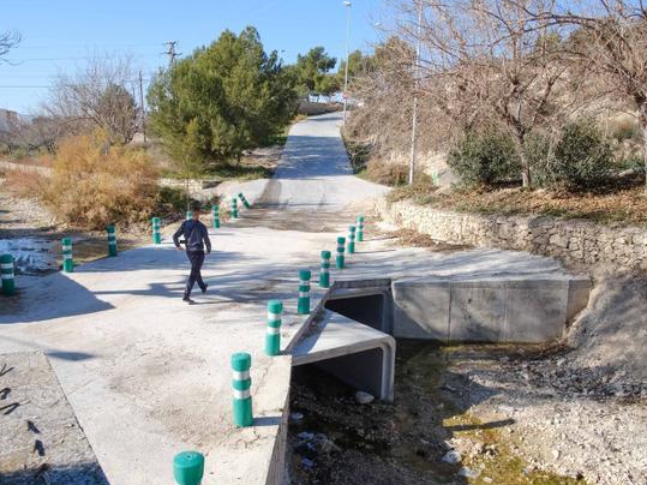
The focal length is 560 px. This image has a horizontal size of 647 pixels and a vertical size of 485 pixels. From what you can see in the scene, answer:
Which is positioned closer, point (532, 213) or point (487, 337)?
point (487, 337)

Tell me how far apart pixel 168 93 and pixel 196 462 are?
103 feet

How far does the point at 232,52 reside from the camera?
120ft

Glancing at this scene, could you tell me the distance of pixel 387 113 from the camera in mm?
18178

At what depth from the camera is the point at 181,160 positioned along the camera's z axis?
31.8m

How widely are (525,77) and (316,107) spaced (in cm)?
5917

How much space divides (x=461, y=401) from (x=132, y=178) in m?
17.0

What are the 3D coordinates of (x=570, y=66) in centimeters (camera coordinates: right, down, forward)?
(590, -419, 1337)

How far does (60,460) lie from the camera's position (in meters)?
4.70

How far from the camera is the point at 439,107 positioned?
640 inches

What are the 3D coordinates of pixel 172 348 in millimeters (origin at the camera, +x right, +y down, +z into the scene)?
(-2001, 1408, 7317)

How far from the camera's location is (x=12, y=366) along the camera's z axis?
6710 millimetres

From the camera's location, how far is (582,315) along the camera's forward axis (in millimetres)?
10863

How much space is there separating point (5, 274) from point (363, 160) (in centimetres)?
3011

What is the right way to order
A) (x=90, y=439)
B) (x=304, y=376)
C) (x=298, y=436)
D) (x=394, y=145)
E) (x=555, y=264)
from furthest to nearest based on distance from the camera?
1. (x=394, y=145)
2. (x=555, y=264)
3. (x=304, y=376)
4. (x=298, y=436)
5. (x=90, y=439)

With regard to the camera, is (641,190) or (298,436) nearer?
(298,436)

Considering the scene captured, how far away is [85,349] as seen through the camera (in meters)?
7.32

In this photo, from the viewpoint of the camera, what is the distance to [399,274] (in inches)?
471

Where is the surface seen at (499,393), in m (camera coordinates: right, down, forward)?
(2.78, 2.38, 8.68)

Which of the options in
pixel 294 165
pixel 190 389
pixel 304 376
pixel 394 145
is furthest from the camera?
pixel 294 165

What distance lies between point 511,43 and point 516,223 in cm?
440

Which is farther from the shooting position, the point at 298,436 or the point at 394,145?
the point at 394,145

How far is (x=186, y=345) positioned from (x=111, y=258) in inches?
288
